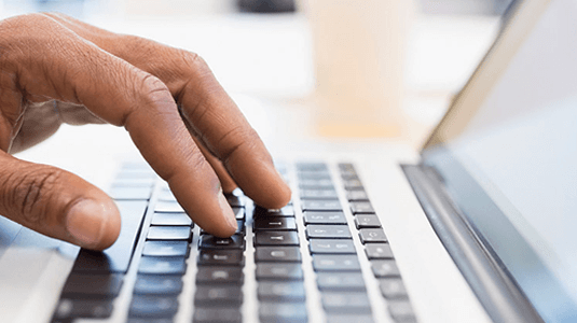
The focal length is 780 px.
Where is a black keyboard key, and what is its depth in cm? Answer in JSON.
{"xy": [120, 247], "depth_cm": 30.5}
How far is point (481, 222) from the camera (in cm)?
33.9
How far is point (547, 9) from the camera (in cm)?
37.5
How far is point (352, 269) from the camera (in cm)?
29.5
